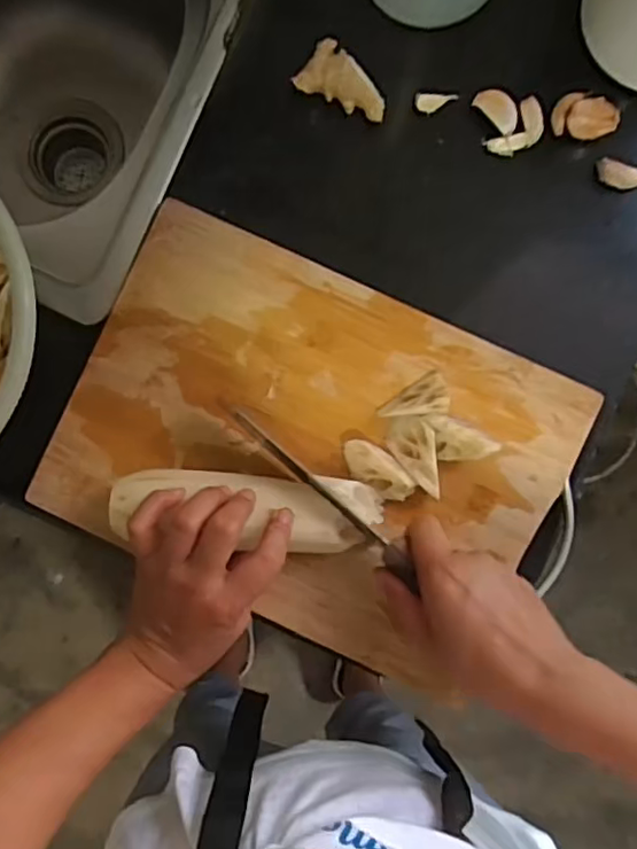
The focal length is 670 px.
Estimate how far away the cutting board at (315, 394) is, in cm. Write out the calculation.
Opposite edges: (95, 345), (524, 551)
True size ≈ 33.0 cm
Apparent size = √((524 − 95)² + (551 − 345)²) = 476 px
Distance from the camera = focal length × true size / apparent size = 670 × 33.0 / 476 = 46.4 cm
